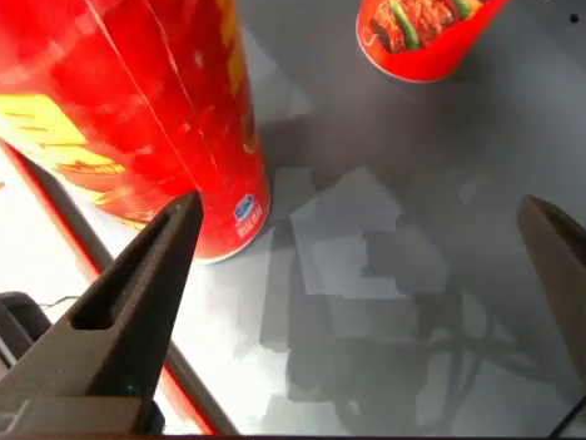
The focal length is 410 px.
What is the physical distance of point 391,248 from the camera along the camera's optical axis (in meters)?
0.218

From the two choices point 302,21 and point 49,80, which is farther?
point 302,21

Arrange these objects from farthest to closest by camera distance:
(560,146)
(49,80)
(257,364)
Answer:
(560,146), (257,364), (49,80)

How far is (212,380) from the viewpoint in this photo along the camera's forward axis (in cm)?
19.7

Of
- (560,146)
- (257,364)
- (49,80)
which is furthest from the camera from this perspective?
(560,146)

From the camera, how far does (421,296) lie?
0.212 metres

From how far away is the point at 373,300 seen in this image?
0.210 m

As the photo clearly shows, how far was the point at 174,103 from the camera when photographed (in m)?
0.093

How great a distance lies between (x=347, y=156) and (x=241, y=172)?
3.99 inches

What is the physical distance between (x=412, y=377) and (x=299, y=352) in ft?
0.192

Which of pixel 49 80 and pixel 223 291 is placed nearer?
pixel 49 80

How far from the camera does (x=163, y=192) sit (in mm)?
126

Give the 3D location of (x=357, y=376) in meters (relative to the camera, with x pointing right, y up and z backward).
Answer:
(0.032, -0.078, -0.199)

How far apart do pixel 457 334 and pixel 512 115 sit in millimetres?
140

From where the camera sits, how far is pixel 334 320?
0.206 m

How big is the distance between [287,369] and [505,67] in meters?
0.227

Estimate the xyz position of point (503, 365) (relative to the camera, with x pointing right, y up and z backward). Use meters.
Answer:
(0.111, -0.077, -0.205)

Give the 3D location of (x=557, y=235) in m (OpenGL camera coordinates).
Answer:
(0.066, -0.004, -0.095)

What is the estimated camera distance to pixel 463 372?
203 millimetres

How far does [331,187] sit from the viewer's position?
0.225 meters

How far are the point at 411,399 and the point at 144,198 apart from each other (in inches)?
6.20

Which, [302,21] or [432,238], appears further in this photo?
[302,21]

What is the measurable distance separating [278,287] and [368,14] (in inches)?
6.09
